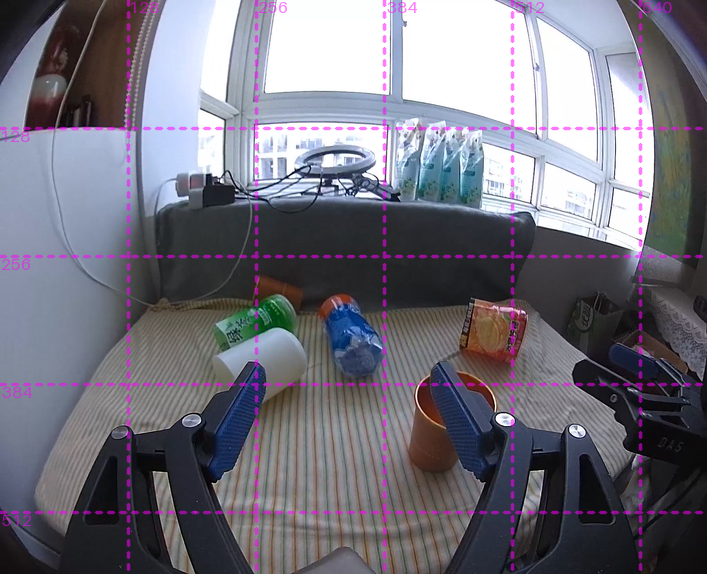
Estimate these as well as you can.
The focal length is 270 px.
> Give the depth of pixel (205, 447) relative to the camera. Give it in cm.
6
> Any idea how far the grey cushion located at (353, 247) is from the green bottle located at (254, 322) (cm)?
24
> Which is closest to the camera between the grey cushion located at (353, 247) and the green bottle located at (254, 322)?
green bottle
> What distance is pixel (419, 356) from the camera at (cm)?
38
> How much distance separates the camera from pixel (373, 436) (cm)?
25
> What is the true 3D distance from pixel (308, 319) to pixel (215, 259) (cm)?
22
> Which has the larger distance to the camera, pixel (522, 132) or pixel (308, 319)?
pixel (522, 132)
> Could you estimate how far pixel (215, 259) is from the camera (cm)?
48
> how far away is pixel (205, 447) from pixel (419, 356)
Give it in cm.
36
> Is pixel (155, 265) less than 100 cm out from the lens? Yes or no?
yes
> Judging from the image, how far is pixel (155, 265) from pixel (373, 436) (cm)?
56
